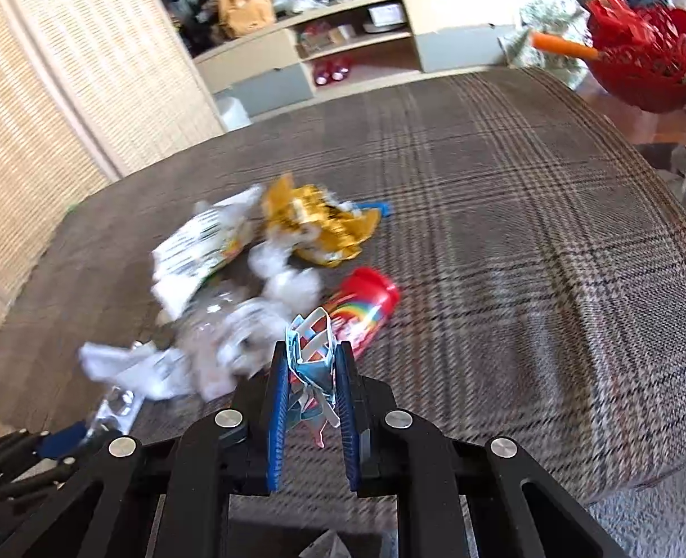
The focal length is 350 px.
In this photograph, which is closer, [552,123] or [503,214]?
[503,214]

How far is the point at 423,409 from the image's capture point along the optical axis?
176 millimetres

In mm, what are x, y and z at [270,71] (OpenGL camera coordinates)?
(-303, 917, -1317)

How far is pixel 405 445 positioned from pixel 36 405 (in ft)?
1.354

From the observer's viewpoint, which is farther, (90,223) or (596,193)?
(90,223)

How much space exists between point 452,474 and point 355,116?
448mm

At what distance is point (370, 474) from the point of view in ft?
0.210

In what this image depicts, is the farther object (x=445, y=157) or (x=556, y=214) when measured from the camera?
(x=445, y=157)

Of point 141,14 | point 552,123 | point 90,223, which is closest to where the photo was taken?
point 552,123

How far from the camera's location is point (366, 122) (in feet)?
1.332

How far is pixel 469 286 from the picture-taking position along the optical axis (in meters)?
0.217

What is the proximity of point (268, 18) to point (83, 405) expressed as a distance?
1.571 m

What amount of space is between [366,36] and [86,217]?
1.338 meters

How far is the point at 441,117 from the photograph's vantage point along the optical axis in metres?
0.368

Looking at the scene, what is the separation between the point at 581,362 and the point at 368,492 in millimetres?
161

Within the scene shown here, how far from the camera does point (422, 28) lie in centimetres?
111.9

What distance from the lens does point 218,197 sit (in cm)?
39.2

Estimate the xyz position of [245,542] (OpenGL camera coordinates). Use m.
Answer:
(-0.050, -0.149, -0.148)

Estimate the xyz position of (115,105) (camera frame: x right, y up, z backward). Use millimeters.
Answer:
(-593, 461, -687)

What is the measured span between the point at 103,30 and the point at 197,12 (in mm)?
983

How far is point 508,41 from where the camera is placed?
1.091m

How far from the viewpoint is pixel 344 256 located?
25.2 cm

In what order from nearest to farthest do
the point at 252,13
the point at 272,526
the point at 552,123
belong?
the point at 272,526 < the point at 552,123 < the point at 252,13
